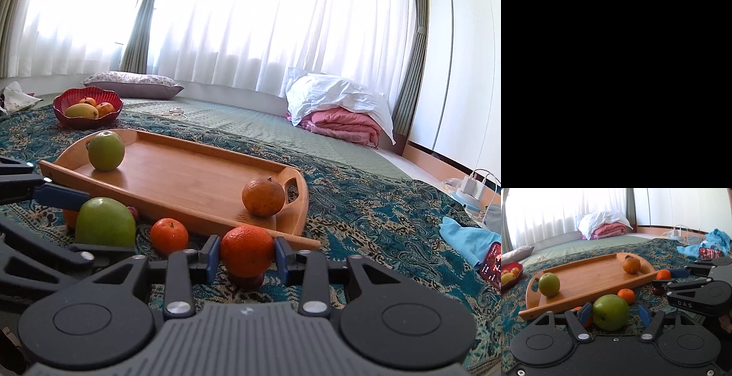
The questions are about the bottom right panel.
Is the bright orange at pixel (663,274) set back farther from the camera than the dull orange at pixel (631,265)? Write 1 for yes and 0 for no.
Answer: 0
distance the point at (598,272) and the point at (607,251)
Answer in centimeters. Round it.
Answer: 32 centimeters.
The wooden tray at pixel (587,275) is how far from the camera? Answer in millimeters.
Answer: 330 millimeters.
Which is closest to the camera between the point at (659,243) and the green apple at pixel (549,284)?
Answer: The green apple at pixel (549,284).
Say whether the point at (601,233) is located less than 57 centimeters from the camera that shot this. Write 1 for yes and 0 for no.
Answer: 0
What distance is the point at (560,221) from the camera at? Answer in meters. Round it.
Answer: 1.34 meters.
